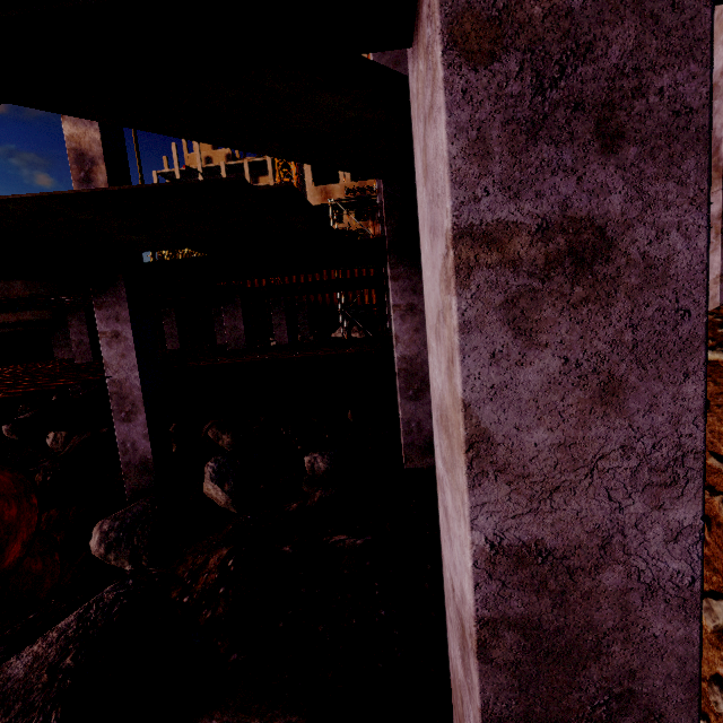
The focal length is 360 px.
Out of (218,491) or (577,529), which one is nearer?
(577,529)

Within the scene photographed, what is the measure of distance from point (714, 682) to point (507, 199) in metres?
2.67

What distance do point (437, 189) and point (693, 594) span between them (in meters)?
1.28

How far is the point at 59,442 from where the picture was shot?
9.91 m

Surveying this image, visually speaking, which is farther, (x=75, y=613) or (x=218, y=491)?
(x=218, y=491)

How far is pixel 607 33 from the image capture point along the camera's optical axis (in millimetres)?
816

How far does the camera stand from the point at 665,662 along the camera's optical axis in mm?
988

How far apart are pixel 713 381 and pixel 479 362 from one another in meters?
2.67

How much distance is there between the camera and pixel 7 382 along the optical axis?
6.46 metres

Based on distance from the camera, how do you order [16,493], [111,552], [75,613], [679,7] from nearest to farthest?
[679,7] → [75,613] → [16,493] → [111,552]

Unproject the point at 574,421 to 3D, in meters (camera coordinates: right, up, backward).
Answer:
(0.54, -0.15, -0.92)

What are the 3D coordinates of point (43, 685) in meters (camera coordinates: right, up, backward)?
(-1.63, -1.66, -1.85)

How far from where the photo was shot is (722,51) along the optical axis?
520 centimetres

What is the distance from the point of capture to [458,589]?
4.04 feet

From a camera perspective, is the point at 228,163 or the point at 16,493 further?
the point at 228,163

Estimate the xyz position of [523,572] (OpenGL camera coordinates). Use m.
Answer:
(0.44, -0.57, -0.98)

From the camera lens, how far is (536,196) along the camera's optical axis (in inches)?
34.0

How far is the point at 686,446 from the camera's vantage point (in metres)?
0.92

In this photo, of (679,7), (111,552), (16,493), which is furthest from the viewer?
(111,552)

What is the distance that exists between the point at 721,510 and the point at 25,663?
399 cm

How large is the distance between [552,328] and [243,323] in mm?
11024

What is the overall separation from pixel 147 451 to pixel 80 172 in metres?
4.74

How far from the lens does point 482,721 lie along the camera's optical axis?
40.9 inches
